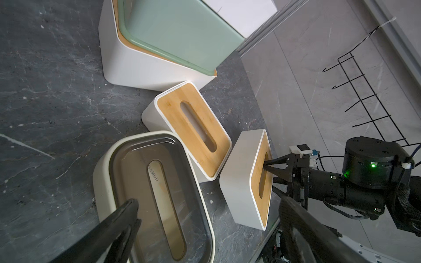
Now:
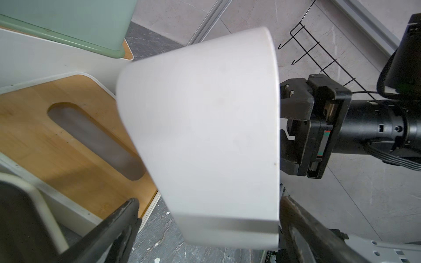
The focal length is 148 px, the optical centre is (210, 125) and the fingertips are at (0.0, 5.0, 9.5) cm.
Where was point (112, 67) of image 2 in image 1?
[206, 80]
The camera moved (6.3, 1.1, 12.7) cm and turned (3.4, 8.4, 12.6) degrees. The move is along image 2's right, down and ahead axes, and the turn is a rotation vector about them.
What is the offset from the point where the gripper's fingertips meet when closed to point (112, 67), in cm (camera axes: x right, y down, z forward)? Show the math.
Same point in image 1: (206, 80)
Lens distortion: small
Corrected for the turn = (206, 80) rotated by (-3.4, -8.4, -12.6) degrees = (176, 93)
Parallax in x = 176 − 112 = 64 px
Pixels from centre = 176 − 210 = -34 px
Depth = (focal length × move right − pixels from centre × move ahead) / parallax = (148 × 6.3 − (-34) × 12.7) / 64 = (932.4 − (-431.8)) / 64 = 1364.2 / 64 = 21.3 cm
Right of the camera ≈ -14.2 cm
Down from the camera ≈ -7.8 cm
From the fingertips = (right, down, depth) − fingertips = (-14.2, -7.8, 21.3) − (0.0, 5.0, 9.5) = (-14.2, -12.8, 11.8) cm
Is that point where the fingertips would close? no
